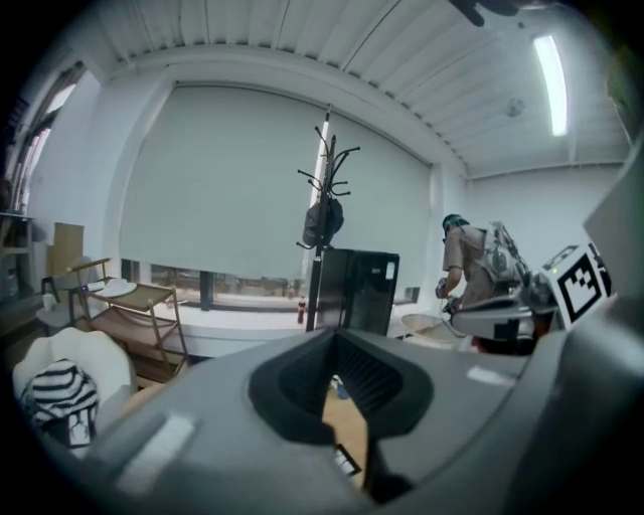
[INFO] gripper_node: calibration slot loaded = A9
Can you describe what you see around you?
I see a bright room with white walls, large pale blinds over the windows and a black coat stand beside a dark cabinet-like box. A person stands on the right near a device with a black-and-white square marker, and on the left there are chairs, one with a striped cloth on it. My gripper fills the lower part of the view.
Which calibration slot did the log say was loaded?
A9
The point at (212, 211) or the coat stand located at (325, 200), farther from camera?
The point at (212, 211)
how much farther is the point at (418, 285) compared to the point at (365, 163)
A rough figure will do.
479 mm
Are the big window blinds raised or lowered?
Mostly lowered
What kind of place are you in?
An indoor room with white walls
